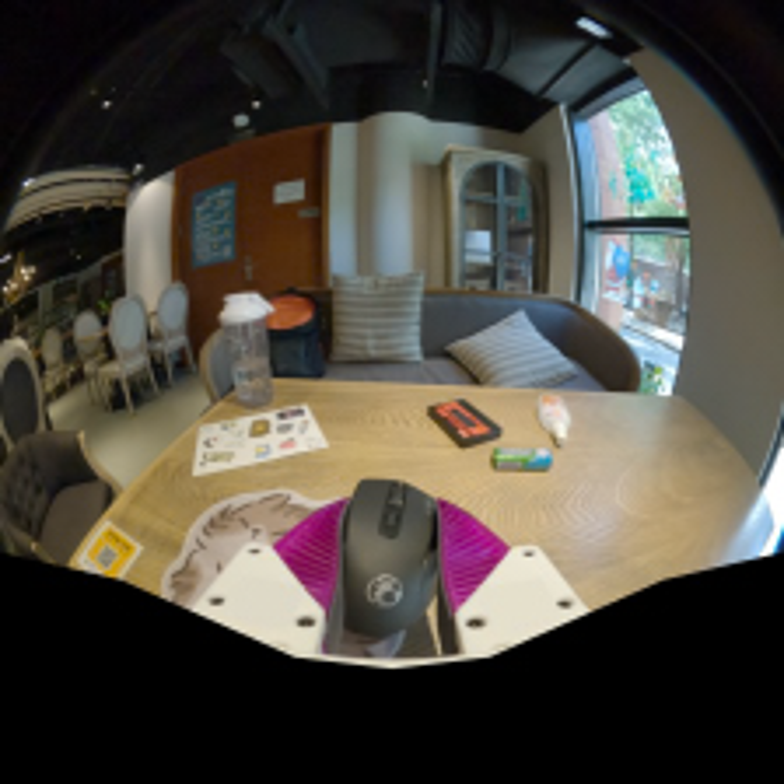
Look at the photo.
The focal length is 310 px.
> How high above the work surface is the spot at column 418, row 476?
0.0 inches
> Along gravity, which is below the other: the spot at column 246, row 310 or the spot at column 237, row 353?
the spot at column 237, row 353
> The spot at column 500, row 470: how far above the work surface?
0.0 inches
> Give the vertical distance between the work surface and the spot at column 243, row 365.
3.7 inches
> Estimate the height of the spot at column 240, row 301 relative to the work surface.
8.4 inches
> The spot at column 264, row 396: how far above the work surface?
0.8 inches
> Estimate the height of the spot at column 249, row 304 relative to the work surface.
8.1 inches
